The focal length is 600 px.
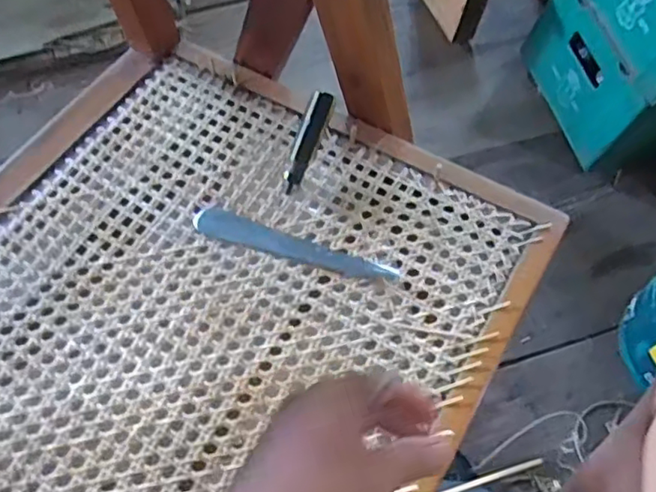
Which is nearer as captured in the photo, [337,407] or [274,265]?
[337,407]

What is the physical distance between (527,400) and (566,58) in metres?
0.630

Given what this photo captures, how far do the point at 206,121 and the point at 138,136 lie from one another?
69mm

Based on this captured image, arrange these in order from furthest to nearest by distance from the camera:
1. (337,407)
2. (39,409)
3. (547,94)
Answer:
(547,94), (39,409), (337,407)

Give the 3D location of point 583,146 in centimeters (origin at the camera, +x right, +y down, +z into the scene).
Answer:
(48.0, -18.7, 116.0)

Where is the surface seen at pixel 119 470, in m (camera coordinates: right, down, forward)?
(-0.153, 0.165, 0.433)

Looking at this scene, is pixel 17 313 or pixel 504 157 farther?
pixel 504 157

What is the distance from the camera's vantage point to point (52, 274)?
1.649ft

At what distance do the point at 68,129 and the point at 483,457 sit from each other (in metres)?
0.715

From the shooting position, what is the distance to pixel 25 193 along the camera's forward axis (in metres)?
0.538

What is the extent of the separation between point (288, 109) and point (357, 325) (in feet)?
0.786

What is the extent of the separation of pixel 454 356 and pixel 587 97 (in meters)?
0.813

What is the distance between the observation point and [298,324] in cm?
49.5

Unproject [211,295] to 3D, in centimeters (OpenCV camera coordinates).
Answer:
(-9.9, 4.2, 50.3)

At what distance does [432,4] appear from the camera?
1.292 meters

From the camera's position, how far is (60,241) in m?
0.520

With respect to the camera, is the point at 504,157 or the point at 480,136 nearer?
the point at 504,157

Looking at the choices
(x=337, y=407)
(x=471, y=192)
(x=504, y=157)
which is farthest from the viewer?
(x=504, y=157)

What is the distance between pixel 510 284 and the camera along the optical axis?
521 millimetres

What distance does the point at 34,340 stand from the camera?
474 mm

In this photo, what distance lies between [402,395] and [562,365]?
2.284 feet

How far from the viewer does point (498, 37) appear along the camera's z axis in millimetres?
1262

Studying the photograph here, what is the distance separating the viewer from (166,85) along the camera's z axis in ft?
2.005
